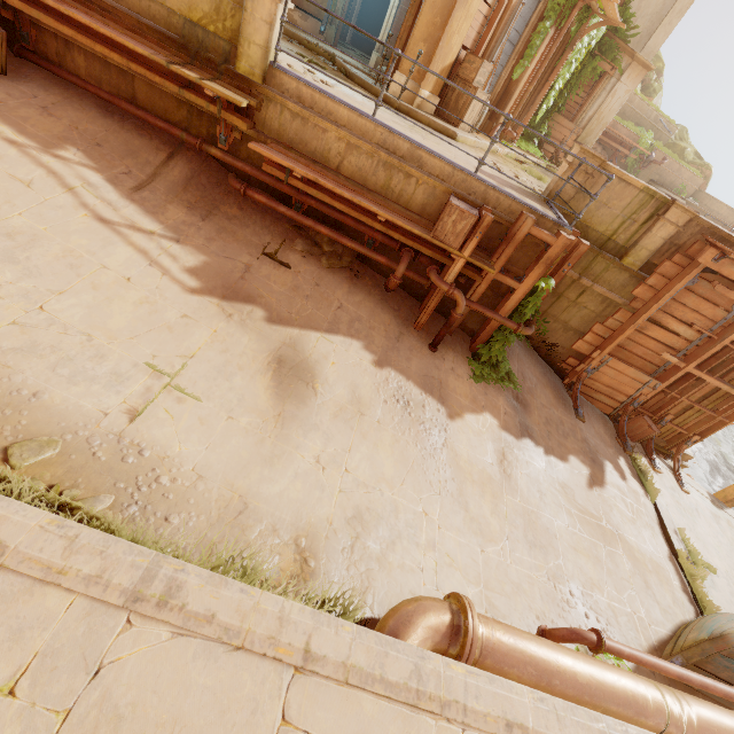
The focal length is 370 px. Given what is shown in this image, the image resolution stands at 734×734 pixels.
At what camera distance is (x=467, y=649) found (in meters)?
3.54

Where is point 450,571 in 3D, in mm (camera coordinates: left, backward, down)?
(-1147, -5062, 2824)

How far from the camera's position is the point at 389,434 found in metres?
5.98

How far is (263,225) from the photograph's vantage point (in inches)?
278

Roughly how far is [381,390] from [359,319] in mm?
1586

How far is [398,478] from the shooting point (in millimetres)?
5578

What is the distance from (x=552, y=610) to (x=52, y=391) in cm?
711

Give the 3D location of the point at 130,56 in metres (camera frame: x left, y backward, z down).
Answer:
(3.95, -6.12, -5.17)

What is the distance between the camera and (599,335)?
9.72 m

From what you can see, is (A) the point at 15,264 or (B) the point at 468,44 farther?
(B) the point at 468,44

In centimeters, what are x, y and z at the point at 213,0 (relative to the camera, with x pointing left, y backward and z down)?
(238, -570, -569)

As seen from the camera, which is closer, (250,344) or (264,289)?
(250,344)

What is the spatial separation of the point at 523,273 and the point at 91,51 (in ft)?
28.1

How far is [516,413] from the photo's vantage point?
8195mm

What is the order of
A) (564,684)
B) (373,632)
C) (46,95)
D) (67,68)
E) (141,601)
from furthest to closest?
(67,68), (46,95), (564,684), (373,632), (141,601)

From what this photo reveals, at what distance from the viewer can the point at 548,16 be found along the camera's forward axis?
11.0 m

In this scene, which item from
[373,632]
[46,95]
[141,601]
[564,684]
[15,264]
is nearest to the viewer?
[141,601]

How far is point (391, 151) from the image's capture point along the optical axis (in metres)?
6.52

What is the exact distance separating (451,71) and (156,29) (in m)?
7.23

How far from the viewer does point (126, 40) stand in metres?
5.54

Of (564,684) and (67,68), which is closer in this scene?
(564,684)

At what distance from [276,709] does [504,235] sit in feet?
23.9

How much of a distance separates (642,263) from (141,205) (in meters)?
10.5
